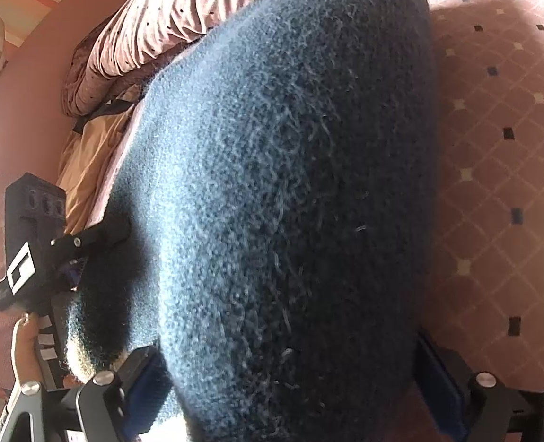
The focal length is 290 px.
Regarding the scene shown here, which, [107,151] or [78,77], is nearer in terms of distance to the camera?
[107,151]

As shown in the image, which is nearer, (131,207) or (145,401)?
(145,401)

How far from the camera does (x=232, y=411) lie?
0.218 ft

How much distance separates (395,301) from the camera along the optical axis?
0.08 m

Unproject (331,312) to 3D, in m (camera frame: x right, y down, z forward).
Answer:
(0.015, 0.023, 0.070)

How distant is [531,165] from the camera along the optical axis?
94mm

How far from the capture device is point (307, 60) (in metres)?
0.08

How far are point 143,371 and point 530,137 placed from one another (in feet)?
0.63

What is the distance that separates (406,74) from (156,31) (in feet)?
1.91

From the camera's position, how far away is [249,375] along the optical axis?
0.219 ft

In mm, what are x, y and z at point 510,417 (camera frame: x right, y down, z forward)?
(60, 50, 42)

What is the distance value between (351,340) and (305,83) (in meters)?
0.07

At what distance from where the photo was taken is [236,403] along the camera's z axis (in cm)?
6.7

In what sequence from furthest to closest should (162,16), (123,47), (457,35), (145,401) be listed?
(123,47), (162,16), (457,35), (145,401)

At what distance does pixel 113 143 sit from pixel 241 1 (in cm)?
44.9

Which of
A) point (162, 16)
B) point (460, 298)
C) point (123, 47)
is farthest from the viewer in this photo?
point (123, 47)

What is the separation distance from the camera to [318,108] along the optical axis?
77mm

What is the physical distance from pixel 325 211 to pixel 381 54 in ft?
0.20

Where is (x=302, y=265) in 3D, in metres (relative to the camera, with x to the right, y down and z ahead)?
(0.007, 0.011, 0.071)

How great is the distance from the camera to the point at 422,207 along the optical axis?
8.5 cm

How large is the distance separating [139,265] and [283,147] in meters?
0.13

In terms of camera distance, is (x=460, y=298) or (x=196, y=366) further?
(x=460, y=298)

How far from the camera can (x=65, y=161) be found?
0.79 meters
